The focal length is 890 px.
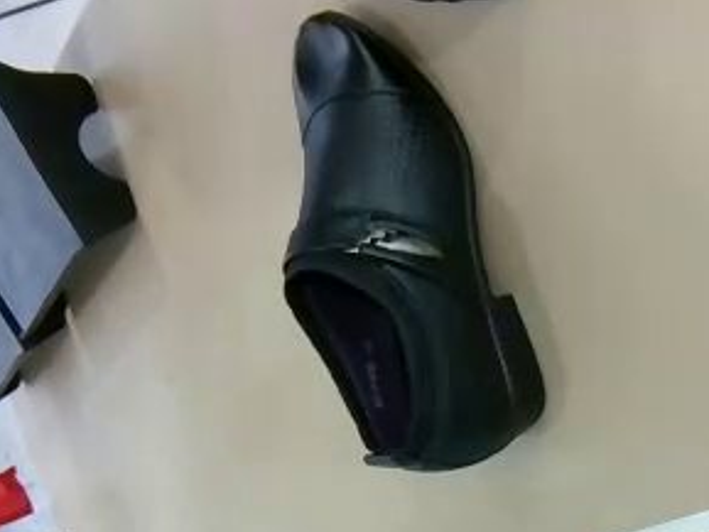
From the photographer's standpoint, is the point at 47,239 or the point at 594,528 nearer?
the point at 594,528

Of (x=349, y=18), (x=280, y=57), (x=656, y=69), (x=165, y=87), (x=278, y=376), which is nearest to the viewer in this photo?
(x=656, y=69)

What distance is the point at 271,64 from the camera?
1.969ft

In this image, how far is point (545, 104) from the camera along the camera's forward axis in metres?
0.436

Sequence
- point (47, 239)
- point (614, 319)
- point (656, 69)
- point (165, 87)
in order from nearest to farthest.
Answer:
point (656, 69) → point (614, 319) → point (165, 87) → point (47, 239)

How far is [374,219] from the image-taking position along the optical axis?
1.480 ft

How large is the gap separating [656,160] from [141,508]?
70.0 centimetres

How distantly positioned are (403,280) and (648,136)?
136mm

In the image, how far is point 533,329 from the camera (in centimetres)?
46.5

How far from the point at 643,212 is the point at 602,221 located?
0.024 metres

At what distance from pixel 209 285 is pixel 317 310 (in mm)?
261

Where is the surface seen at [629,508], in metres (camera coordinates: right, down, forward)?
(0.141, 0.125, 0.433)

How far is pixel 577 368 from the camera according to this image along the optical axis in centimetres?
44.6

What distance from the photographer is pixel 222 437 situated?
73.8 centimetres

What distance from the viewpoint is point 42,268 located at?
0.802 meters

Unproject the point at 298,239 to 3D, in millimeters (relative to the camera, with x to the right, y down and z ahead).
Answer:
(-30, -15, 470)

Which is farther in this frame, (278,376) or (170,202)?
(170,202)

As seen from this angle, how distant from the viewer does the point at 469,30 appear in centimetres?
46.6

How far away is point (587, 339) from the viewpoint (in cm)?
44.0

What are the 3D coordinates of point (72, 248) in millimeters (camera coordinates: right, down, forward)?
(-245, -20, 751)

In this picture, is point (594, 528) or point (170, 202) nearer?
point (594, 528)

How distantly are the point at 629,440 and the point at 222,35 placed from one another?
0.409 meters

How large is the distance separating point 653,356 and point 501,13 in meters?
0.192
